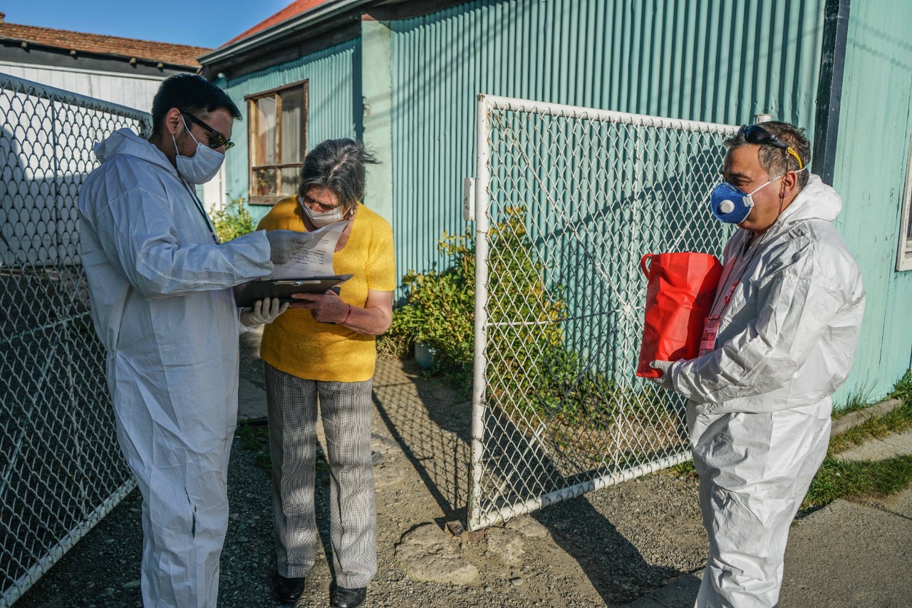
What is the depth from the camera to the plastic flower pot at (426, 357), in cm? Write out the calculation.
Opposite edges: (424, 343), (425, 369)
Physical size across the line of sight ≈ 24.8 cm
Size in pixels = √((425 − 424)² + (369 − 343)²) = 26 px
Focal length ≈ 670 px
Distance from the camera = focal length × physical size / size in pixels = 670 × 24.8 / 26 = 639.1 cm
